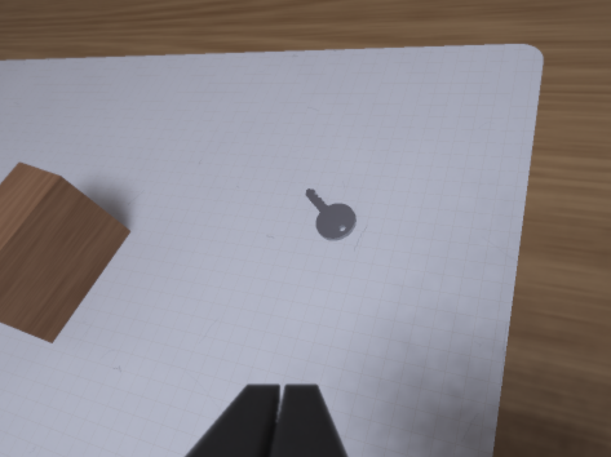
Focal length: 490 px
Measured from the camera, the block seen at [29, 253] is 29 cm away.
From where the picture was taken, the spot at [322, 211] is about 29 cm away.
The camera sees the spot at [553, 244] at a depth of 24 cm.
Seen from the camera, the spot at [20, 285] lies further off than the spot at [544, 294] by about 6 cm.
The image puts the spot at [450, 155] at a depth of 29 cm.
A straight line from the key seen at [332, 218] to the block seen at [29, 253] would be 17 cm long.
Looking through the camera, the key seen at [332, 218] is about 29 cm away.
Measured in 3D, the distance from the spot at [94, 7] to the spot at [445, 45] is 40 cm.
